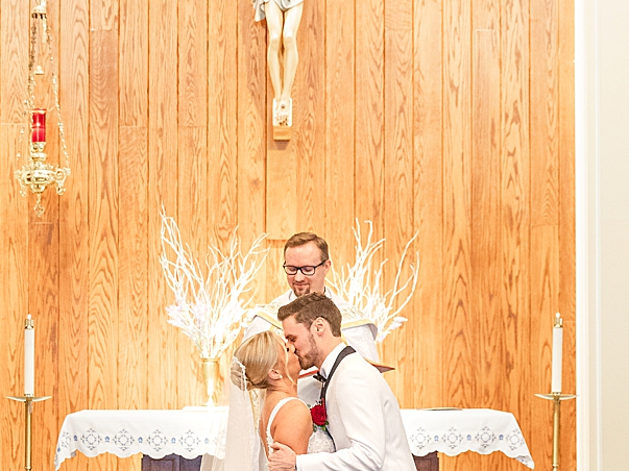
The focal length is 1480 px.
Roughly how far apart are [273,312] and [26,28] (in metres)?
2.42

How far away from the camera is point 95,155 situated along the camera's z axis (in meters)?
8.73

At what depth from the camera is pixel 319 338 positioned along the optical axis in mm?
4930

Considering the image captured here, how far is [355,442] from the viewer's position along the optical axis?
4.75 meters

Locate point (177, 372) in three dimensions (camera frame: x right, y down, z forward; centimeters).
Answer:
(-80, 80, 857)

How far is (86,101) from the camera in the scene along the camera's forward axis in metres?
8.75

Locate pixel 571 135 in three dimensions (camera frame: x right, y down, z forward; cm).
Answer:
(152, -59, 884)

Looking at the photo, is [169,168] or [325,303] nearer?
[325,303]

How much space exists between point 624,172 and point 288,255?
125 inches

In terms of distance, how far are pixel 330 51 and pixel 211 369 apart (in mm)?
2255

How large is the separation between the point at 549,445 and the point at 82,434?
310 centimetres

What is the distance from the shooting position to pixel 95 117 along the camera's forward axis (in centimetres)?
874

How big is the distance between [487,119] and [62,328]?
280cm

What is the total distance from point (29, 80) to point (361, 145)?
6.51 feet

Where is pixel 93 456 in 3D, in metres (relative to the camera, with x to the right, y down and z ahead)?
(-1.15, 1.15, 7.63)

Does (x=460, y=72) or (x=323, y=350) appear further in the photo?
(x=460, y=72)

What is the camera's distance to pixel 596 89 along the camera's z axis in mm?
8588

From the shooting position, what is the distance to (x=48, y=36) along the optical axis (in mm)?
8754

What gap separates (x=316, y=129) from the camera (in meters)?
8.83

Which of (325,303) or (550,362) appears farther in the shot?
(550,362)

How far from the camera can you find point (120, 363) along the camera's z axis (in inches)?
338
